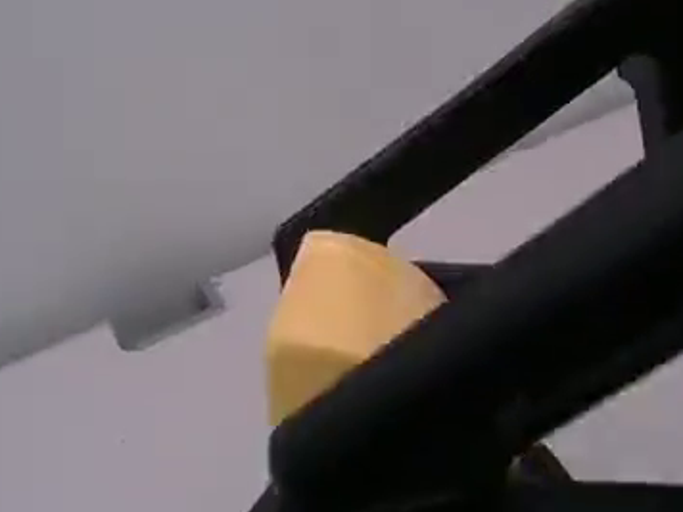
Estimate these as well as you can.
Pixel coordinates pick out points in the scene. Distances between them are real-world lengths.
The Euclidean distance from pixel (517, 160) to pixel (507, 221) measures 78 mm.
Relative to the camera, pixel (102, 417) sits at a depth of 426 mm.
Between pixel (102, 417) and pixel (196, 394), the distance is 50 mm.
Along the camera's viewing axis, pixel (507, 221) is 529 mm out.
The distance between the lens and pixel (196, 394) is 433 mm.
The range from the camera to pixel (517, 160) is 584 mm.
